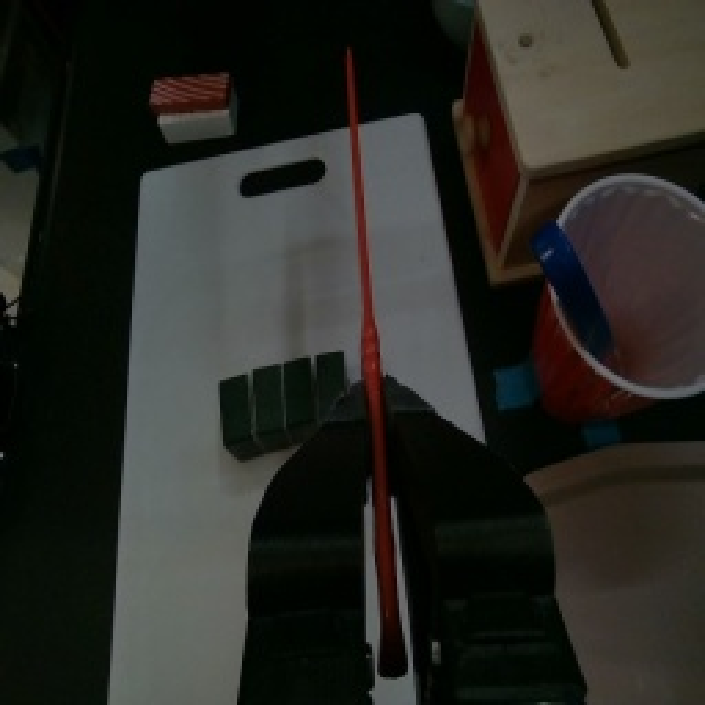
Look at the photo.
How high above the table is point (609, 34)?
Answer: 103 mm
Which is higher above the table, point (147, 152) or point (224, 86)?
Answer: Point (224, 86)
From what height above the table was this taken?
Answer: 311 mm
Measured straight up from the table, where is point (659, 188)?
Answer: 104 mm
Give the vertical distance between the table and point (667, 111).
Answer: 107 mm
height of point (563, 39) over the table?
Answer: 108 mm
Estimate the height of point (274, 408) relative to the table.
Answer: 37 mm
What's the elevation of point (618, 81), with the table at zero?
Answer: 107 mm
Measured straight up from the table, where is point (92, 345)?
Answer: 0 mm
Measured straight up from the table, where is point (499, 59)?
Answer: 107 mm
